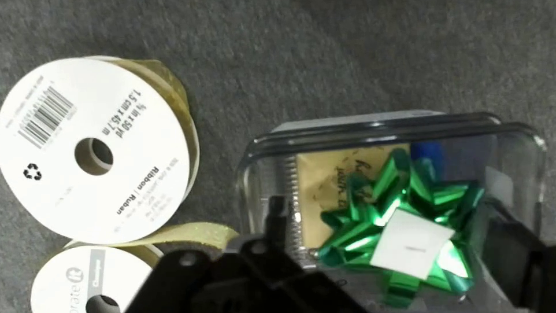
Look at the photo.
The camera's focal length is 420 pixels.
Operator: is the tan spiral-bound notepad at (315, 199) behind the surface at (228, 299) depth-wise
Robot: yep
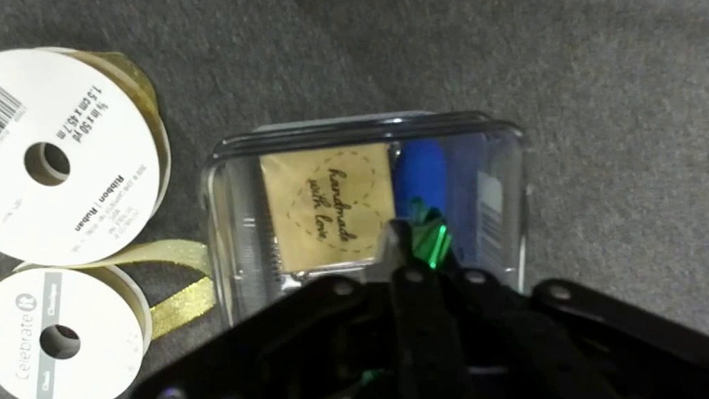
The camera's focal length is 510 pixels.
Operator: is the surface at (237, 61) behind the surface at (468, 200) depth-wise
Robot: yep
